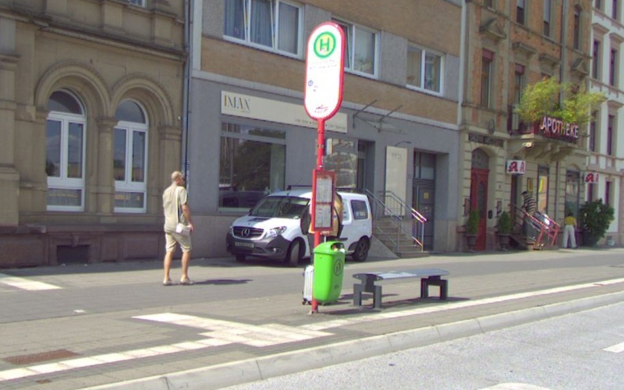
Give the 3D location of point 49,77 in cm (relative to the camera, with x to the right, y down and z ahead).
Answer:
(-537, -237, 1328)

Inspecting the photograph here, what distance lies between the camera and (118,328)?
22.7ft

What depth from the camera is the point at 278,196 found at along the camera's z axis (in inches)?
668

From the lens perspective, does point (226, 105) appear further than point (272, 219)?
Yes

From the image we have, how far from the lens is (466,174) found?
88.6 ft

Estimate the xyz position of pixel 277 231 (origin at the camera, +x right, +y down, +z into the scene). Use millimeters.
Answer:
(-815, 799, 15529)

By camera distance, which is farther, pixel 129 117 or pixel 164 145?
pixel 129 117

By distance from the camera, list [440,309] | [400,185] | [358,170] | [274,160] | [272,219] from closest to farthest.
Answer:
[440,309], [272,219], [274,160], [358,170], [400,185]

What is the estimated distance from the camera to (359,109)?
21.8 m

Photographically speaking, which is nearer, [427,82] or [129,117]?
[129,117]

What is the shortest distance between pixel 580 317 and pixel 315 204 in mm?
4299

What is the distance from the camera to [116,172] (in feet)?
56.5

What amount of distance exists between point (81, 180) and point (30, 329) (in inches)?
322

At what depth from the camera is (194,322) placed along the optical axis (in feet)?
24.4

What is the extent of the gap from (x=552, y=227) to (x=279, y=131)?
60.8ft

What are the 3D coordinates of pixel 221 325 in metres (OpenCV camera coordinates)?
(-0.98, 1.36, 7.22)

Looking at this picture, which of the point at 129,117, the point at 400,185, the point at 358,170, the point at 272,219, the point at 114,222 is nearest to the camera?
the point at 114,222

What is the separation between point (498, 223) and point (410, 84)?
792cm

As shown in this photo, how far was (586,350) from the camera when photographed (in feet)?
26.2

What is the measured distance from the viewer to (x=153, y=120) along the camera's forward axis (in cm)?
1583

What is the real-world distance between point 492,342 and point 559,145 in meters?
25.5

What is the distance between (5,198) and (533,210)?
2343 centimetres

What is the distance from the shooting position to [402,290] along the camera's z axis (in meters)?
11.8
